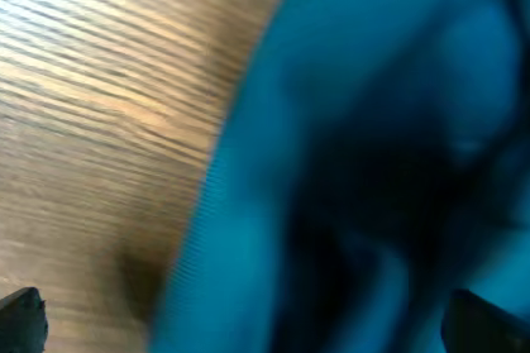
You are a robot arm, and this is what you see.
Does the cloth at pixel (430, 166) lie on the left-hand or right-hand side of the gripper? right
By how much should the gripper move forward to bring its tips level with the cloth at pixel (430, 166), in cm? 5.9 centimetres
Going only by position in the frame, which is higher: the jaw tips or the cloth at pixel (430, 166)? the cloth at pixel (430, 166)
